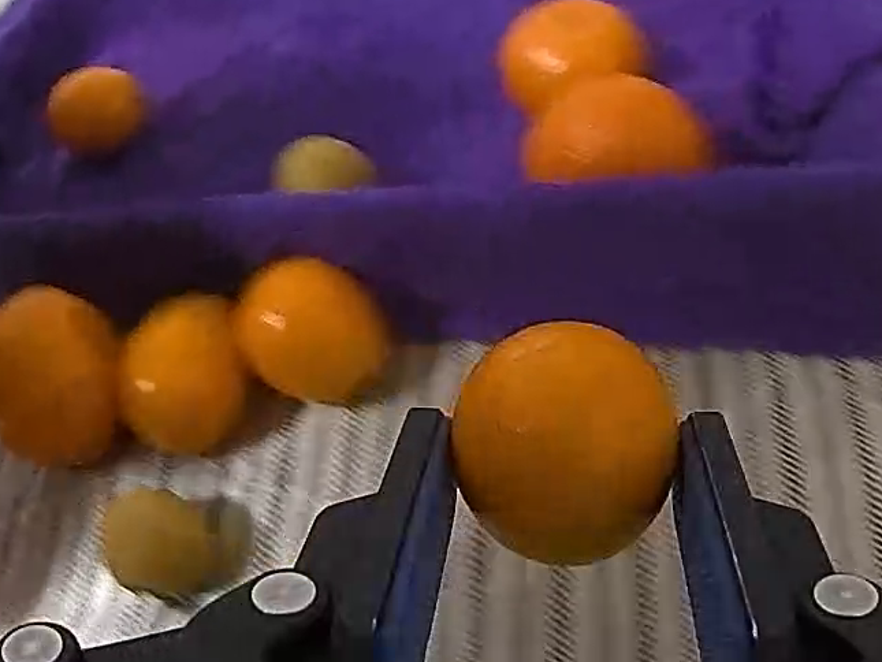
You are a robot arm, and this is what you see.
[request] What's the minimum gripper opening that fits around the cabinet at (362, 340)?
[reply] Not visible
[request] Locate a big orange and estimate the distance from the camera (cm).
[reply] (564, 443), 10.0 centimetres
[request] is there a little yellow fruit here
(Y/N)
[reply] Y
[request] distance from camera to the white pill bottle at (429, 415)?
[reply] Not in this picture
